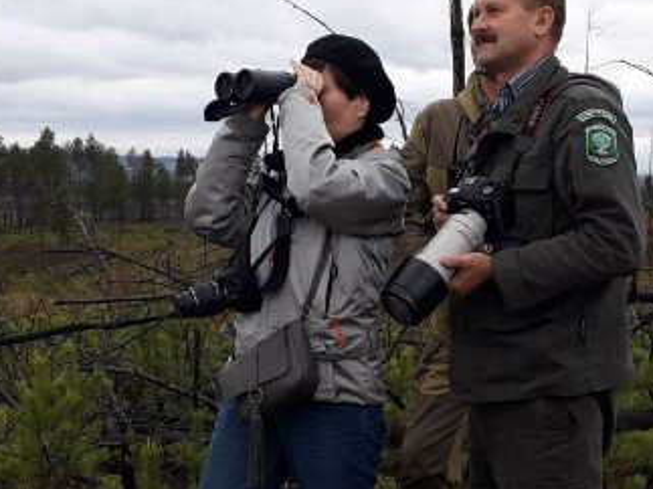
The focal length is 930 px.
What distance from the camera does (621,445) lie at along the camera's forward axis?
387 cm

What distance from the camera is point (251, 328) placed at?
2.59 meters

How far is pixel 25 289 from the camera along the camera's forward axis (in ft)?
78.3

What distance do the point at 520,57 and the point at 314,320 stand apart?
87cm

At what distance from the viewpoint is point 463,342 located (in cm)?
232

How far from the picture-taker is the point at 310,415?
250cm

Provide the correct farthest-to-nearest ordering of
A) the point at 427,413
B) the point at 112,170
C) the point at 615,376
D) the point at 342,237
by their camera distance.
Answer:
the point at 112,170
the point at 427,413
the point at 342,237
the point at 615,376

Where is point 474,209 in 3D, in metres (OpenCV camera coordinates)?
(0.36, -0.09, 2.23)

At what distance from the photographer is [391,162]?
8.52 feet

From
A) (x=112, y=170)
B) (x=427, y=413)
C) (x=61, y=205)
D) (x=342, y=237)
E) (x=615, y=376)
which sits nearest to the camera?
(x=615, y=376)

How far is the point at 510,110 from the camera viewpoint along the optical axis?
2.30 meters

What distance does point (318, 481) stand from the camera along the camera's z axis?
8.19 ft

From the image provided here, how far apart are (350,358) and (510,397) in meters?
0.50

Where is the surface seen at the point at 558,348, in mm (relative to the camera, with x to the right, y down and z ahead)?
(537, 241, 2136)

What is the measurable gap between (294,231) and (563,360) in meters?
0.84

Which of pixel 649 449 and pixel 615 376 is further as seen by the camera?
pixel 649 449

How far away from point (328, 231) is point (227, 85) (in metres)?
0.51

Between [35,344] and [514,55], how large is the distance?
214 inches

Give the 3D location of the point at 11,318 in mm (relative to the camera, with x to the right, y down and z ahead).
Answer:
(-2484, 577, 7641)

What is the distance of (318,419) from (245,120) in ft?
2.86

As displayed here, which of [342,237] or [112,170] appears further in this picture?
[112,170]

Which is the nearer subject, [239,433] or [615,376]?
[615,376]

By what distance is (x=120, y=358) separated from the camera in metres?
6.19
